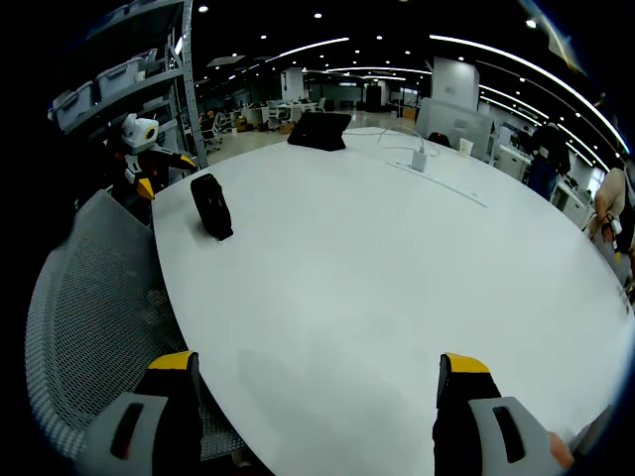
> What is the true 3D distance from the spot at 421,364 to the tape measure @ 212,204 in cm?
Approximately 34.0 cm.
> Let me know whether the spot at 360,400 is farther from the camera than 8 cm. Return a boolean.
True
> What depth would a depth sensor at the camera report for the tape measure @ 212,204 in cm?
Estimated at 29.1 cm.
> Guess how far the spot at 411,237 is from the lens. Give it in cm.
About 27.8 cm.
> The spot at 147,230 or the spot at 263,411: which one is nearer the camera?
That's the spot at 263,411.
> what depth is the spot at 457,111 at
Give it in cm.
Somewhere near 79.2 cm.
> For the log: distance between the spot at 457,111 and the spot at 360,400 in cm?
About 134.9 cm apart.
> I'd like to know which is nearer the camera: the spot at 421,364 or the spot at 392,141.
The spot at 421,364 is closer.
